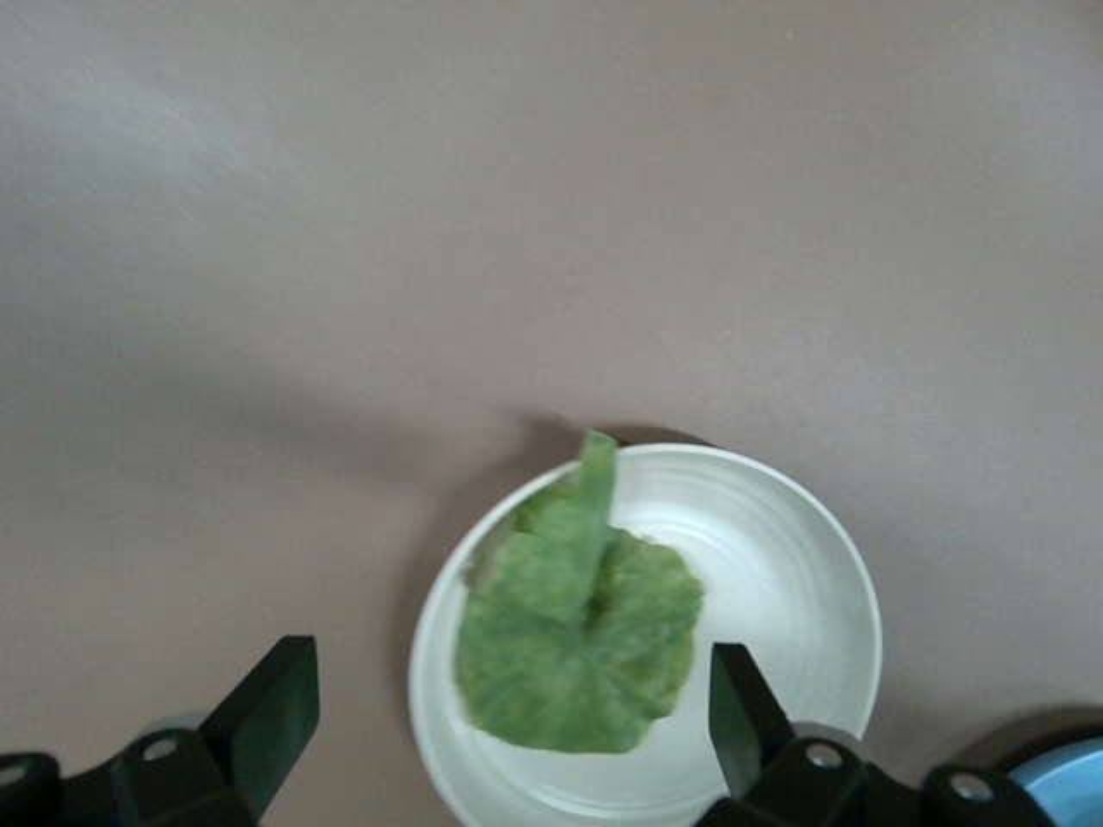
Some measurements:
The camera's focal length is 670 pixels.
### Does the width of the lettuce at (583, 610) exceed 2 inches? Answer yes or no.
yes

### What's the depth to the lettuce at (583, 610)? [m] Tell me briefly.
From the viewpoint of this photo, the lettuce at (583, 610) is 0.277 meters away.

